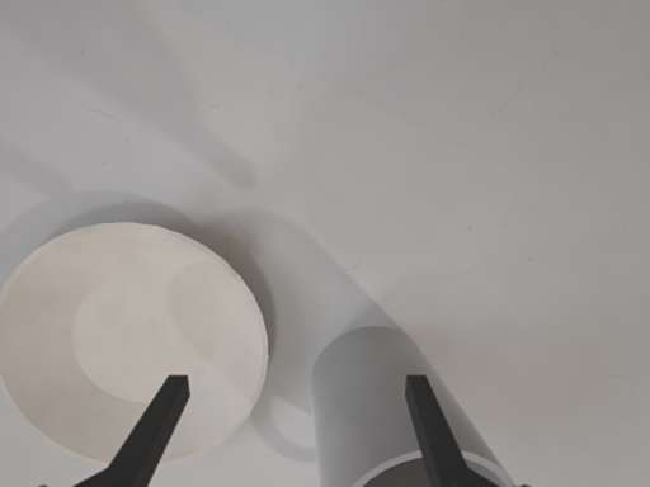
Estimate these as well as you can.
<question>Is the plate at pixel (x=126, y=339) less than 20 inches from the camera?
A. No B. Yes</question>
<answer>B</answer>
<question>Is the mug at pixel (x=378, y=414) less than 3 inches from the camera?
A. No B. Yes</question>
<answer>A</answer>
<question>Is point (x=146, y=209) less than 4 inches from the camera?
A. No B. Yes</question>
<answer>A</answer>
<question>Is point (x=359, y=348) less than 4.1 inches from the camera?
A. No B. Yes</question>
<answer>A</answer>
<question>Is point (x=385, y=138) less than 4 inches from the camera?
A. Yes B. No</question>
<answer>B</answer>
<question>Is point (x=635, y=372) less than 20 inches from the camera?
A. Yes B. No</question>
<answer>A</answer>
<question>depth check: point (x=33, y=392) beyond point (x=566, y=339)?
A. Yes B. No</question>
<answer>B</answer>
